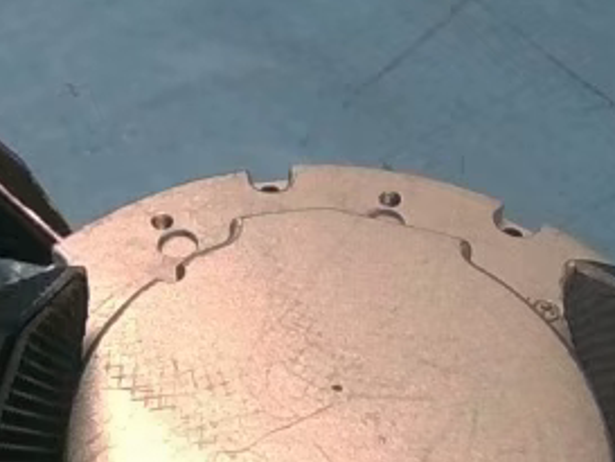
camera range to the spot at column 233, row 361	9.8 centimetres.
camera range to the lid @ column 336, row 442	9.1 centimetres.
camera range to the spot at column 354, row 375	9.7 centimetres.
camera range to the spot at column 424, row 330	10.1 centimetres.
